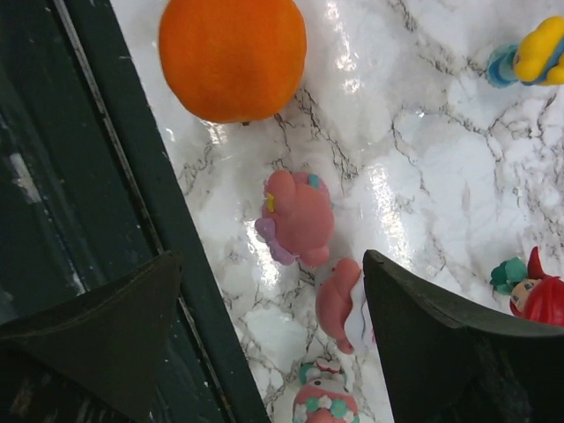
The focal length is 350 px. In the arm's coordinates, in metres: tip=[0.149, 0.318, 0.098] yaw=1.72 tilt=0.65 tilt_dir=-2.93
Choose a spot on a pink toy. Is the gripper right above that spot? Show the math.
Pink toy: pixel (296, 224)
Spot straight below the gripper: (276, 234)
Offset right in the image ≈ 0.011 m
Offset up in the image ≈ 0.005 m
Image right, in the arm's axes = (cos(yaw), sin(yaw)) = (cos(1.72), sin(1.72)) = (-0.149, 0.989)
Image up, in the arm's axes = (-sin(yaw), cos(yaw)) = (-0.989, -0.149)
Move = offset right · image right + offset up · image up = 0.011 · (-0.149, 0.989) + 0.005 · (-0.989, -0.149) = (-0.007, 0.010) m
Goal = tip + move = (0.149, 0.318) + (-0.007, 0.010) = (0.142, 0.328) m
Distance to move = √((-0.007)² + 0.010²) = 0.012 m
Lined up (within 0.02 m)? 0.012 < 0.02, so yes
